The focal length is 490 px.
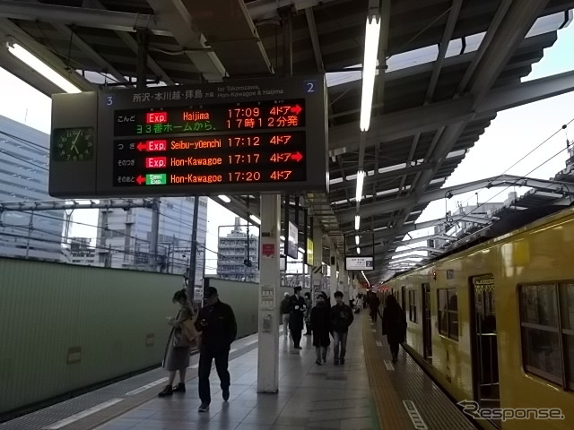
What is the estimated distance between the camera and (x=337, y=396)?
7.08 meters

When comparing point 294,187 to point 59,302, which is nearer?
point 294,187

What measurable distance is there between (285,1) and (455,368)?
5139 millimetres

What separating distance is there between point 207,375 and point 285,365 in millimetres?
4315

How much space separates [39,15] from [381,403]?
6.21m

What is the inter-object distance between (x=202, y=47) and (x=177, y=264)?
1362 cm

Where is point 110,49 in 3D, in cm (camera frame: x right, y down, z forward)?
(-261, -245, 725)

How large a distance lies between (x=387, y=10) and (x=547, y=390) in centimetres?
471

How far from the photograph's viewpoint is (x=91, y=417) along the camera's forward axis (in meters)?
5.88

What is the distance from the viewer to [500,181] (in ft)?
55.0

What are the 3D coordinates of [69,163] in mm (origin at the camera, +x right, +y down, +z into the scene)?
(-2439, -578, 5492)

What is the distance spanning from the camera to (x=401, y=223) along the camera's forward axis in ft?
85.2

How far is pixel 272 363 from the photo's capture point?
7258 mm

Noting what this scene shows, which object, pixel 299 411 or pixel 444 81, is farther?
pixel 444 81

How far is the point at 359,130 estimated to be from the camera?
9922 mm

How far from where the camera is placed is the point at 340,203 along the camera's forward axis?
18.6m

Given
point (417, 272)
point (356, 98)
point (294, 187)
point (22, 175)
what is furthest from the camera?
point (22, 175)

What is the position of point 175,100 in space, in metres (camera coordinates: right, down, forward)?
(-1.25, -1.28, 5.47)

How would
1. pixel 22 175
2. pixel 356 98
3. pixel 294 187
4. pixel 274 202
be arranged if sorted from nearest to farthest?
pixel 294 187 < pixel 274 202 < pixel 356 98 < pixel 22 175

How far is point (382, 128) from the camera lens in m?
10.0

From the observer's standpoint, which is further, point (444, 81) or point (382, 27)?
point (444, 81)

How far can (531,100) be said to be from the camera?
31.9 ft

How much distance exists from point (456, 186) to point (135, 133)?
14.8m
